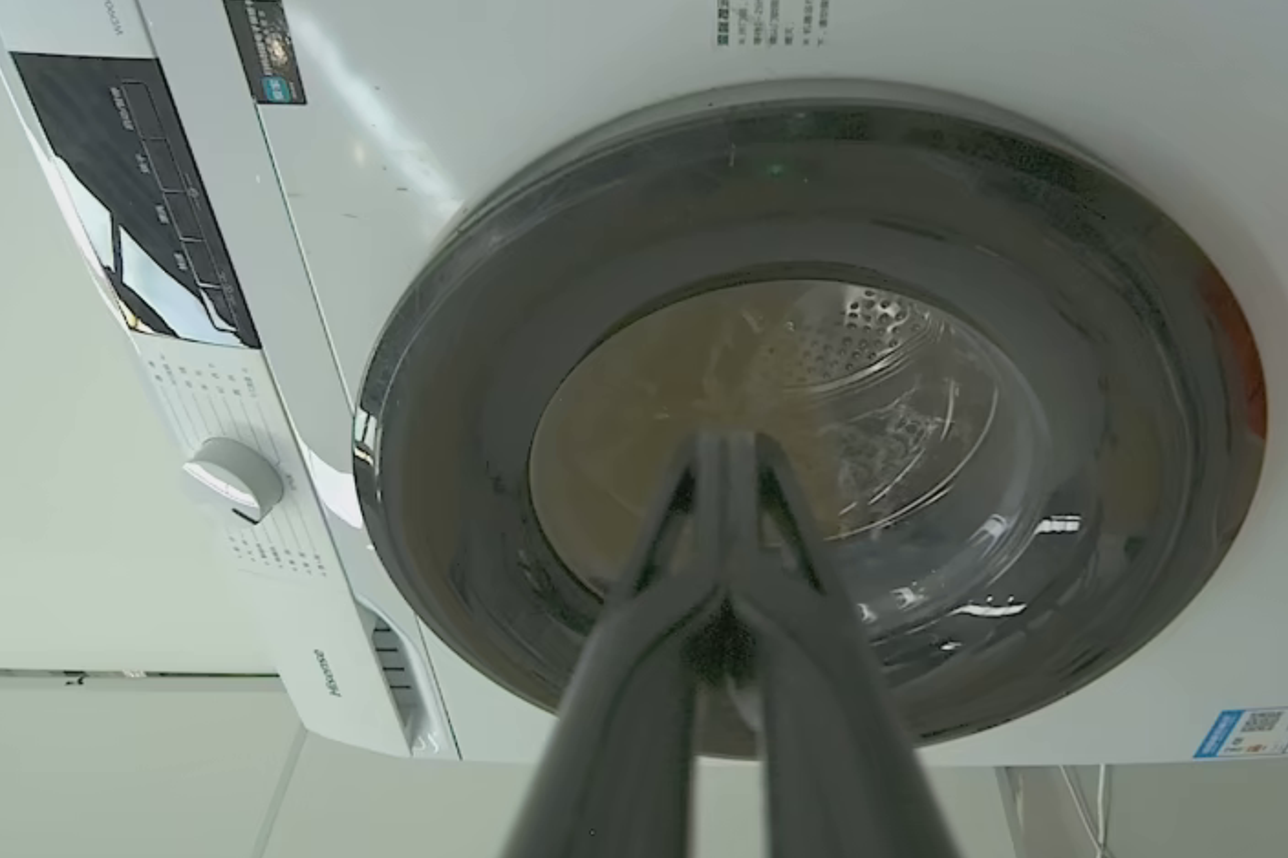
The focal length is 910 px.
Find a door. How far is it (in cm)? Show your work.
Position in the image: (1124, 363)
Endpoints: (366, 370), (1261, 447)
Apparent span = √((1261 − 366)² + (447 − 370)²) = 898 px
Real span ≈ 45.1 cm
Depth = focal length × real span ÷ apparent span = 910 × 45.1 ÷ 898 = 45.7 cm
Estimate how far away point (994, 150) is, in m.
0.36
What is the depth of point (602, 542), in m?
0.58
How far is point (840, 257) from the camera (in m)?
0.41
